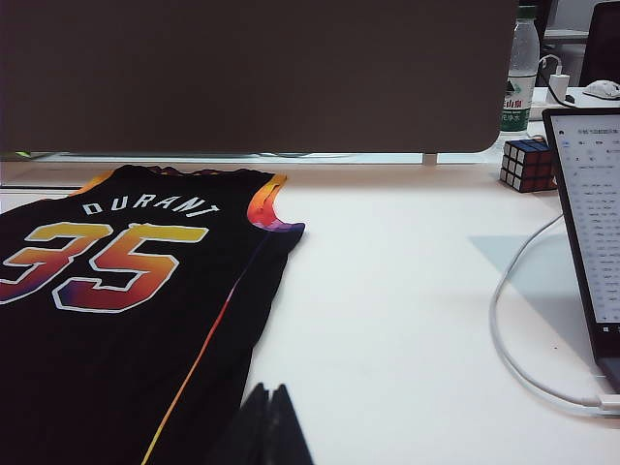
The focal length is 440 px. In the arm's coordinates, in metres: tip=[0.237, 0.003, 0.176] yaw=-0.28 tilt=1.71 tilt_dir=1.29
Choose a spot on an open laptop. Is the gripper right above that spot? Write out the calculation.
Open laptop: pixel (590, 229)
Spot straight below the gripper: below the picture
Offset right in the picture: about 0.216 m
Offset up in the picture: about 0.251 m
Picture right, in the arm's axes = (cos(yaw), sin(yaw)) = (cos(-0.28), sin(-0.28)) = (0.961, -0.276)
Picture up, in the arm's axes = (-sin(yaw), cos(yaw)) = (0.276, 0.961)
Move = offset right * picture right + offset up * picture up = 0.216 * (0.961, -0.276) + 0.251 * (0.276, 0.961) = (0.277, 0.182) m
New position = tip + move = (0.237, 0.003) + (0.277, 0.182) = (0.514, 0.185) m
Length of the move = sqrt(0.277^2 + 0.182^2) = 0.331 m
Lined up (within 0.02 m)? 0.331 >= 0.02, so no
